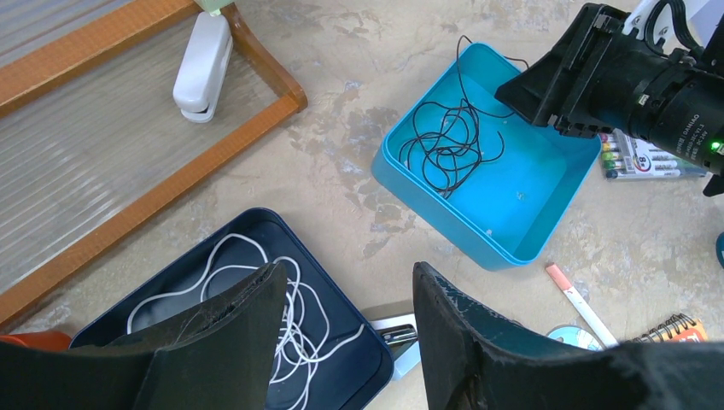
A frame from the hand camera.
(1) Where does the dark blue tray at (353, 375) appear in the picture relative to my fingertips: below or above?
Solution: below
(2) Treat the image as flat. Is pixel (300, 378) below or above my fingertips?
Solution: below
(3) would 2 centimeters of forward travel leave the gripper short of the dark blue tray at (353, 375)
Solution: yes
